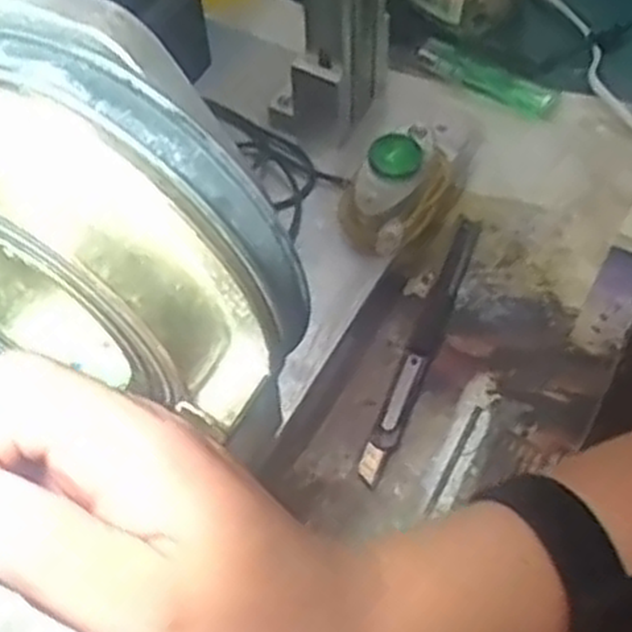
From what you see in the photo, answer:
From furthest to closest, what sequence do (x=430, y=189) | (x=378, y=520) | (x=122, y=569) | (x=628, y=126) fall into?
(x=628, y=126) → (x=430, y=189) → (x=378, y=520) → (x=122, y=569)

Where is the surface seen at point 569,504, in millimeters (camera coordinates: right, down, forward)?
(76, 57, 271)

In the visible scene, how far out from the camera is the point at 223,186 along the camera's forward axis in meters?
0.211

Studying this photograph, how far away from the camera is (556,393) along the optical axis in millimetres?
385

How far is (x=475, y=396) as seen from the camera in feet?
1.266

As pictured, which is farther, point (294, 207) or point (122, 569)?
point (294, 207)

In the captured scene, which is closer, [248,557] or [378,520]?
[248,557]

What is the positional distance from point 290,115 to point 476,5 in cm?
13.0

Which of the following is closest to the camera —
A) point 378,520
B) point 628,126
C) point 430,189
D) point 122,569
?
point 122,569

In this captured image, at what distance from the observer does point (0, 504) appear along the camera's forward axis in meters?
0.208

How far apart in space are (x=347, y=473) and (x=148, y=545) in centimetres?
17.2

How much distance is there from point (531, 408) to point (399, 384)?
0.185ft

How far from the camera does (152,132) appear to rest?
203mm

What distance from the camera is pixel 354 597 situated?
0.225 metres

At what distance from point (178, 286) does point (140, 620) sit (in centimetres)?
7.6

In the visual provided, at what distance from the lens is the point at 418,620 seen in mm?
231

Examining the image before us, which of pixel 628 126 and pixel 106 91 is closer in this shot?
pixel 106 91

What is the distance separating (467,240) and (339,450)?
4.82 inches

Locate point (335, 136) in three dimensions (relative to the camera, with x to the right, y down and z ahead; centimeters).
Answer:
(0.9, -8.5, 43.4)

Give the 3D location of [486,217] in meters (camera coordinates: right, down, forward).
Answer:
(0.081, -0.047, 0.437)

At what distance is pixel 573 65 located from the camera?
482mm

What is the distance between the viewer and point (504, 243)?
42.3 cm

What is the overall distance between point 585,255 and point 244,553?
0.261 m
